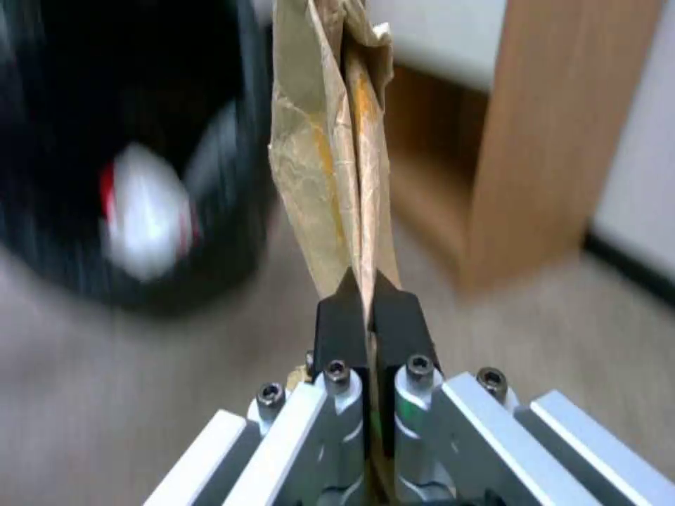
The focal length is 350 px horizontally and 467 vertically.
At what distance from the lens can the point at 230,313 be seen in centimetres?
57.6

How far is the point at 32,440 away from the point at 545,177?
0.761 metres

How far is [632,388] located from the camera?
18.87 inches

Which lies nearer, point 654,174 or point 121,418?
point 121,418

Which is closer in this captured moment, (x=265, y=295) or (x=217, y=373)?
(x=217, y=373)

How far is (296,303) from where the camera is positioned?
595 millimetres

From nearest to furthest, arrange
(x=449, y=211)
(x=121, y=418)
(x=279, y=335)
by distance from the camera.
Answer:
(x=121, y=418) < (x=279, y=335) < (x=449, y=211)

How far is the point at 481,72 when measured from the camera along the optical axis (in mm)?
468

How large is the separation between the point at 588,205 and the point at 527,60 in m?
0.307

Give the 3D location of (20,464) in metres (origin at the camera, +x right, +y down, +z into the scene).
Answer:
(-0.360, 0.183, 0.392)

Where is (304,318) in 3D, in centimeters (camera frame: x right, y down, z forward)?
(-5.5, 8.4, 57.1)

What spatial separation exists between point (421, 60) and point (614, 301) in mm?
466

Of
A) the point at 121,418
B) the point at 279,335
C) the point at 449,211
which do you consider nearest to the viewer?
the point at 121,418

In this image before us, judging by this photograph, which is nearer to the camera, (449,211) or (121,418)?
(121,418)

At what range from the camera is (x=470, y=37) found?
18.63 inches

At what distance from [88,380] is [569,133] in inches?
30.10

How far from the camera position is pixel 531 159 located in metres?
0.531

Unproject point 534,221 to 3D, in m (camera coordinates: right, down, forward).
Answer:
(0.336, -0.037, 0.590)

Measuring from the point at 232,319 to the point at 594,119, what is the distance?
2.087 feet

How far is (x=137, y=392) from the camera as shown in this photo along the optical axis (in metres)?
0.463

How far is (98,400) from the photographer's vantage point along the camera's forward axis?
0.453m

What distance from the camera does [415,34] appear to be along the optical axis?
1.889ft

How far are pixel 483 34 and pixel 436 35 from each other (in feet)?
0.310
